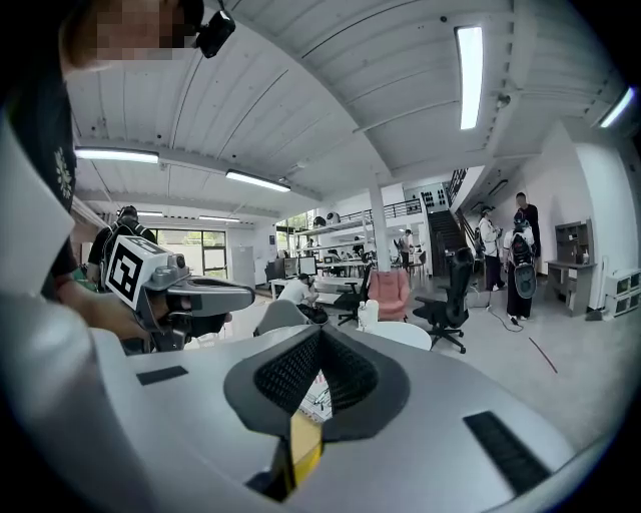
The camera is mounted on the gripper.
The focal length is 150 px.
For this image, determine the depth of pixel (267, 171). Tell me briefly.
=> Close to 2.69 metres.
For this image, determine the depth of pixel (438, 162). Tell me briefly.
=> Close to 2.22 metres.
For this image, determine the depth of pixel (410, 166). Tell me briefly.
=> Close to 2.58 metres.
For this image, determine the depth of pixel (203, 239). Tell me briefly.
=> Close to 4.78 metres.
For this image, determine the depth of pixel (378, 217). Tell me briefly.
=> Close to 3.09 metres.
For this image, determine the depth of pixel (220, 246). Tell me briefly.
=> Close to 5.23 metres.
